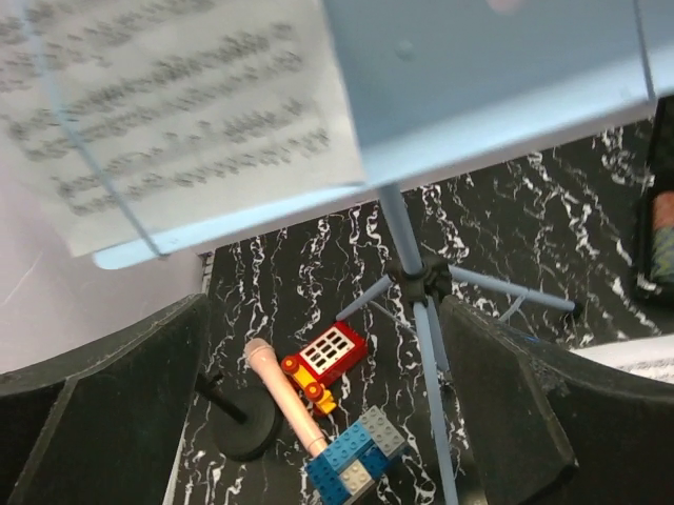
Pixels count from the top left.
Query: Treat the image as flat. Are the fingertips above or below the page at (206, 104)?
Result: Below.
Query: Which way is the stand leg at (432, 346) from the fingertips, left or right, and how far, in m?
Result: 0.107 meters right.
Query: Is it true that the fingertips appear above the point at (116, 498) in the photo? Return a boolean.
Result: True.
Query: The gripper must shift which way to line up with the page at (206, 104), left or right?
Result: Left.
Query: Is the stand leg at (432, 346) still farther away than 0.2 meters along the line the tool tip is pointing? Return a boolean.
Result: False
